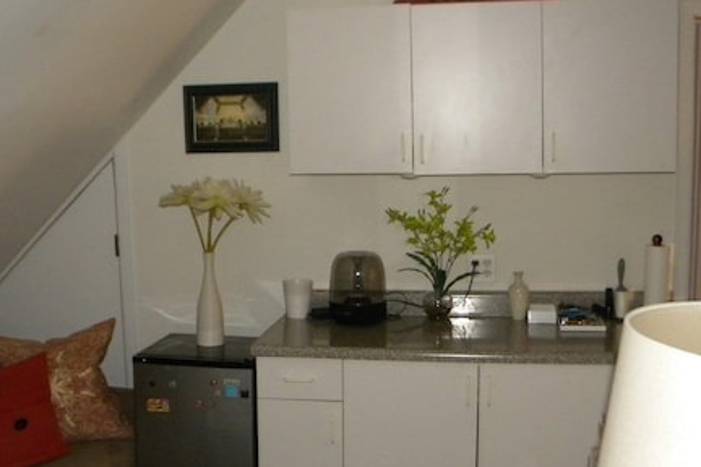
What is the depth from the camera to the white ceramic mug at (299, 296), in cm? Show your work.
Edges: (297, 278), (298, 320)
Real size across the line of sight: about 17.9 cm
Size in pixels = sqrt((298 - 297)^2 + (320 - 278)^2) = 42 px
Focal length: about 830 px
Distance = focal length * real size / size in pixels = 830 * 17.9 / 42 = 353.7 cm
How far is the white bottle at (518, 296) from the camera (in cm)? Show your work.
Edges: (519, 271), (518, 321)
Real size across the line of sight: about 20.2 cm
Size in pixels = sqrt((519 - 518)^2 + (321 - 271)^2) = 50 px
Distance = focal length * real size / size in pixels = 830 * 20.2 / 50 = 335.3 cm
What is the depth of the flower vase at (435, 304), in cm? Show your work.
Edges: (421, 306), (453, 306)
Real size across the line of sight: about 12.8 cm
Size in pixels = 453 - 421 = 32 px
Distance = focal length * real size / size in pixels = 830 * 12.8 / 32 = 332.0 cm
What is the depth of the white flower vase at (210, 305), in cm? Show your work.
Edges: (210, 252), (210, 348)
Real size across the line of sight: about 38.5 cm
Size in pixels = 348 - 252 = 96 px
Distance = focal length * real size / size in pixels = 830 * 38.5 / 96 = 332.9 cm
